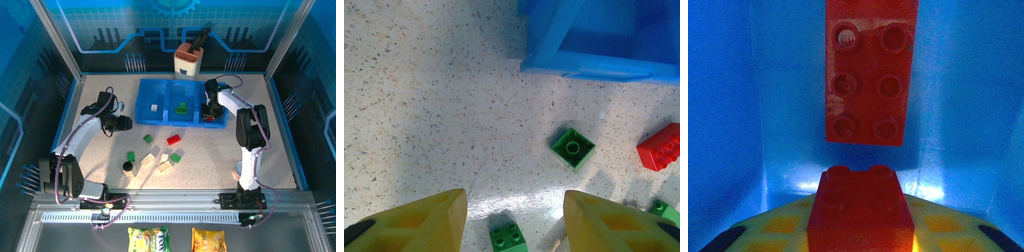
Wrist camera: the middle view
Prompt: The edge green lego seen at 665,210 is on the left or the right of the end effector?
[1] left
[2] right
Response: [2] right

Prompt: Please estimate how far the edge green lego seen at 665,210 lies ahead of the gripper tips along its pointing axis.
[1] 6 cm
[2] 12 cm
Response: [2] 12 cm

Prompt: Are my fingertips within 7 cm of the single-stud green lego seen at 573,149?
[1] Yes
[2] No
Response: [2] No

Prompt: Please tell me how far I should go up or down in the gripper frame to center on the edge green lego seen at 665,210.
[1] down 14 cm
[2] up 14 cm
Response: [1] down 14 cm

